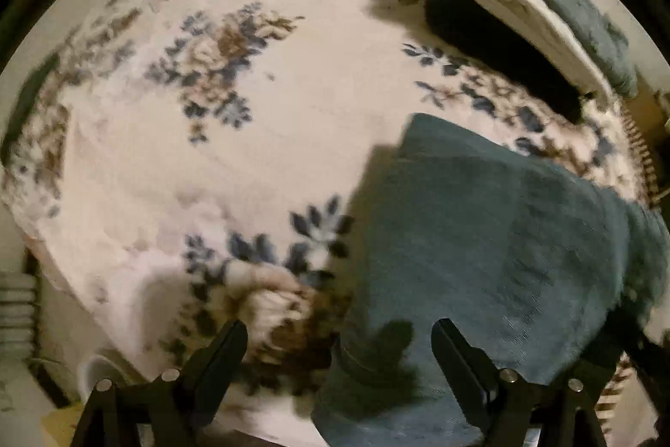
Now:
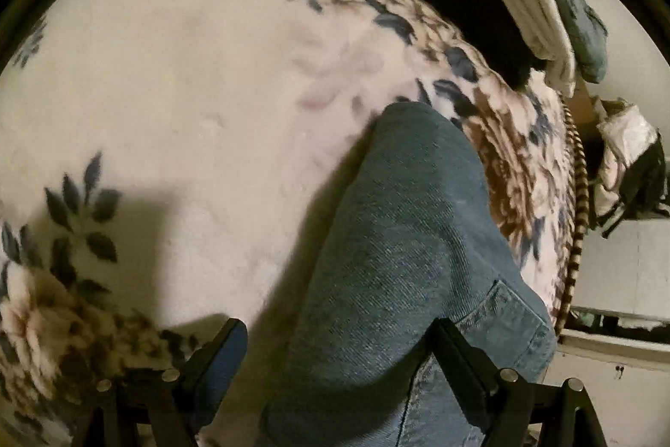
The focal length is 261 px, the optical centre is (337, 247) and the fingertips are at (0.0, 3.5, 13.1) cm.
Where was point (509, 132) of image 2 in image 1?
[574, 163]
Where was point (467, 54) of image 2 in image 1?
[533, 110]
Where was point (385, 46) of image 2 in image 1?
[482, 125]
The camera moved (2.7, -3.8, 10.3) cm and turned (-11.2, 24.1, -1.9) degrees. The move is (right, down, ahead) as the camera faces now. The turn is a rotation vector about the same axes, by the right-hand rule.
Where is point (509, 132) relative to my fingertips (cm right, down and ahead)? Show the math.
Same point in image 1: (574, 163)
Lens distortion: too large to triangulate
Depth ≈ 20.6 cm
Right of the camera ≈ 17.6 cm
Down from the camera ≈ -11.7 cm
From the fingertips = (right, down, depth) - fingertips = (17.6, -11.7, 20.6) - (0.0, 3.5, 13.1) = (17.6, -15.2, 7.5) cm
Would the fingertips close on that exact spot? no
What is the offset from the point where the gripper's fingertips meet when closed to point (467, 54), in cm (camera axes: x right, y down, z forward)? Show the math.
Same point in image 1: (533, 110)
Lens distortion: too large to triangulate
Depth ≈ 18.0 cm
Right of the camera ≈ 12.8 cm
Down from the camera ≈ -18.9 cm
From the fingertips = (right, down, depth) - fingertips = (12.8, -18.9, 18.0) - (0.0, 3.5, 13.1) = (12.8, -22.4, 4.9) cm
Would the fingertips close on that exact spot? no
